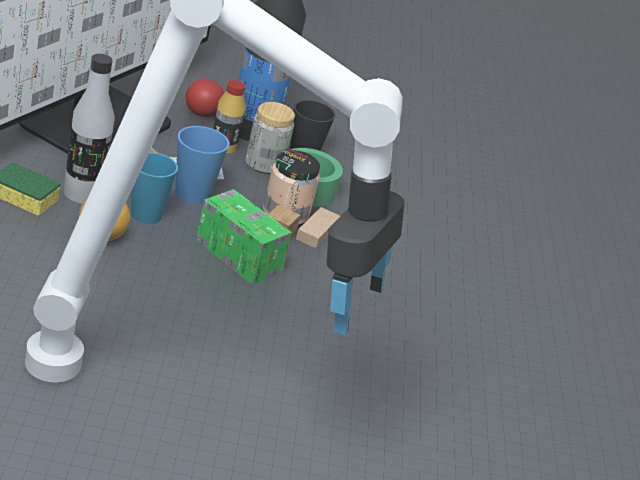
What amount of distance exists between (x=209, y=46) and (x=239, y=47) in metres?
0.06

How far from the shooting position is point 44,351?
1.49 metres

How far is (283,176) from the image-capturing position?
73.15 inches

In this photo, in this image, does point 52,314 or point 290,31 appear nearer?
point 290,31

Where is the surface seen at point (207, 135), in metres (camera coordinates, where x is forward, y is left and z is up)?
(1.895, 0.176, 0.164)

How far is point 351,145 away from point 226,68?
312 millimetres

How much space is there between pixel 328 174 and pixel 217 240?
1.006ft

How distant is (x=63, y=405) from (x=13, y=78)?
1.787 ft

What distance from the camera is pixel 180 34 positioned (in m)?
1.23

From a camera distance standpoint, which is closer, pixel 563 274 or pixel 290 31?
pixel 290 31

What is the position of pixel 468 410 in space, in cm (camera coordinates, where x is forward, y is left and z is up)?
(163.5, -20.1, -23.1)

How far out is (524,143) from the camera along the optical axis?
91.43 inches

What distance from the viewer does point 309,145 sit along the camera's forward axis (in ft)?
6.75

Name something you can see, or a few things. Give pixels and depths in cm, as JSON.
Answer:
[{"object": "bottle", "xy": [231, 113], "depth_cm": 199.8}]

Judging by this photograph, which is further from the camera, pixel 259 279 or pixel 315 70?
pixel 259 279

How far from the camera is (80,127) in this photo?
1.76 metres

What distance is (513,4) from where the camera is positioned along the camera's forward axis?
2911 millimetres

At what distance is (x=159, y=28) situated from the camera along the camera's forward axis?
204.0cm
